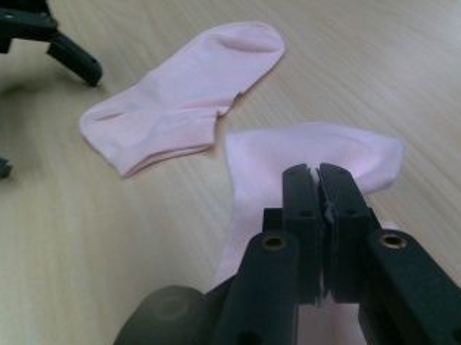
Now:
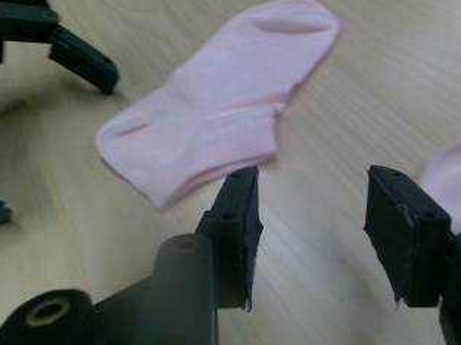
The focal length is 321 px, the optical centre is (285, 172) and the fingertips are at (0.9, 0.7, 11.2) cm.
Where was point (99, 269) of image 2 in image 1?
[74, 214]
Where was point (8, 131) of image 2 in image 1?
[8, 108]
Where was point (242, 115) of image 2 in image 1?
[192, 114]
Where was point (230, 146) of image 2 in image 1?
[180, 136]
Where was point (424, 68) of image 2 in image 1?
[342, 90]
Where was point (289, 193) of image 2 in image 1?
[218, 174]
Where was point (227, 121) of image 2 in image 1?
[181, 117]
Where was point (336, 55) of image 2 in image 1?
[277, 73]
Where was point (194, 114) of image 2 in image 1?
[158, 109]
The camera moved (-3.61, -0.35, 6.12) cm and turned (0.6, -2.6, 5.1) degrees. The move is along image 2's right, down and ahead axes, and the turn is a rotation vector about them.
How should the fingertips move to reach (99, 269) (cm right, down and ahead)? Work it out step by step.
In image 1: (74, 214)
Lens distortion: small
With the camera's turn undone = (74, 214) rotated by (-0.6, 2.6, -5.1) degrees = (98, 234)
Disparity in y = 234 - 269 = -35 px
Pixels from centre = 234 - 172 = 62 px
Depth = (focal length * move down - pixels from centre * move ahead) / disparity = (321 * (-0.35) - 62 * 6.12) / (-35) = (-112.35 - 379.44) / (-35) = -491.79 / (-35) = 14.1 cm
Right of the camera = (x - centre x) * depth / focal length = (99 - 285) * 14.1 / 321 = -8.2 cm
Down from the camera = (y - centre y) * depth / focal length = (269 - 172) * 14.1 / 321 = 4.3 cm
Offset = (right, down, depth) - fingertips = (-8.2, 4.3, 14.1) - (0.9, 0.7, 11.2) = (-9.1, 3.6, 2.9) cm
Between the fingers? no
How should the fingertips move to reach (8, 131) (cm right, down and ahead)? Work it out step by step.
In image 1: (8, 108)
Lens distortion: small
With the camera's turn undone = (8, 108) rotated by (-0.6, 2.6, -5.1) degrees = (29, 137)
Disparity in x = 29 - 8 = 21 px
Pixels from centre = 29 - 285 = -256 px
Depth = (focal length * move right - pixels from centre * move ahead) / disparity = (321 * (-3.61) - (-256) * 6.12) / 21 = (-1158.81 - (-1566.72)) / 21 = 407.91 / 21 = 19.4 cm
Right of the camera: about -16.9 cm
Down from the camera: about -2.5 cm
Offset = (right, down, depth) - fingertips = (-16.9, -2.5, 19.4) - (0.9, 0.7, 11.2) = (-17.8, -3.2, 8.2) cm
Between the fingers? no
